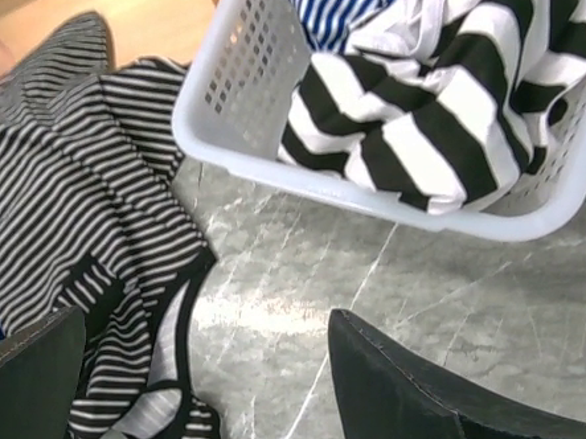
In the pointing direction, the distance still to close between the jaws and the black-and-white striped garment seen at (439,102) is 163 millimetres.
Distance from the fingertips to the white basket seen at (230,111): 296 millimetres.
The off-center distance of the black-and-white striped garment seen at (439,102) from the gripper centerline is 122 millimetres right.
